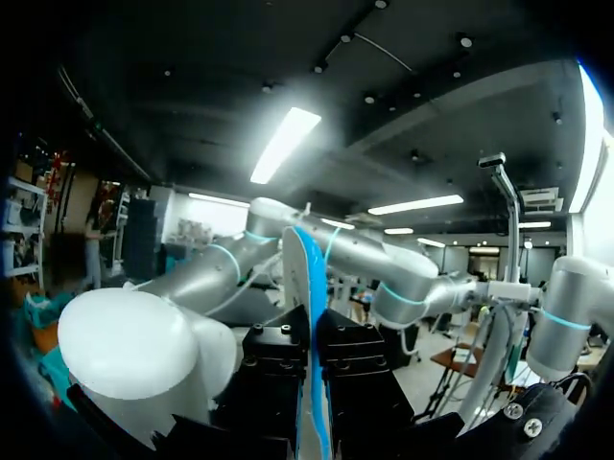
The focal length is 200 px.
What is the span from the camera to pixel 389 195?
4209 millimetres

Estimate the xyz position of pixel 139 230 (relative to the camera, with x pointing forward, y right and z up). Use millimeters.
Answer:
(1282, -1492, 43)

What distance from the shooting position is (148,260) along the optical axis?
131.9 centimetres

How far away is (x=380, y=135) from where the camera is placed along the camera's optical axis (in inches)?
83.79

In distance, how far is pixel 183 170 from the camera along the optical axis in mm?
4086

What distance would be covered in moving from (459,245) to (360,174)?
3635mm

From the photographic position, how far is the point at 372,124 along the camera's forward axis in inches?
83.34

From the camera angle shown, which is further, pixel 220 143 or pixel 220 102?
pixel 220 143

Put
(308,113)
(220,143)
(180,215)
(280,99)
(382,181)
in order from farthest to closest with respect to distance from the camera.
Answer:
(180,215) → (382,181) → (220,143) → (280,99) → (308,113)

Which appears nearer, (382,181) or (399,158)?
(399,158)

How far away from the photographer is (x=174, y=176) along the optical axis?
13.240ft

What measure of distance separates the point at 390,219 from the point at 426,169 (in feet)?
7.798

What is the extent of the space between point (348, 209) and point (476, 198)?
3.287 metres

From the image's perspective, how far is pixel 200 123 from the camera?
2.440 metres

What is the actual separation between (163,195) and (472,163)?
22.243ft

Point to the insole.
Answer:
(314,317)

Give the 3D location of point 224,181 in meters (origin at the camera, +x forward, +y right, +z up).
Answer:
(4.461, -2.130, 1.302)

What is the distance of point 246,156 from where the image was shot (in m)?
3.423
